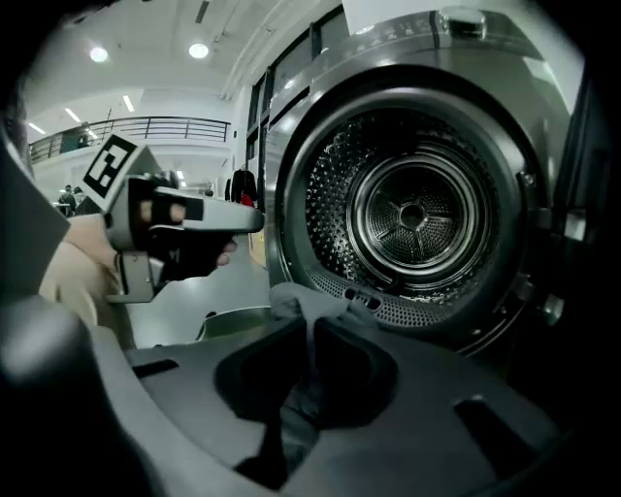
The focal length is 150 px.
- Give me the depth of the spot at pixel (245, 322). [m] Return JSON.
- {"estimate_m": 0.267}
- Find the distance between the spot at pixel (308, 278) and the camera. [m] Return JSON.
- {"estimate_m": 0.342}
- Along the viewing direction, how far away is the spot at pixel (208, 162) (m)? Return JSON.
- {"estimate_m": 3.742}
- Compute the norm of the vector from the spot at pixel (208, 162) to the spot at pixel (245, 322). [m] Return JSON.
- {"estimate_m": 5.444}
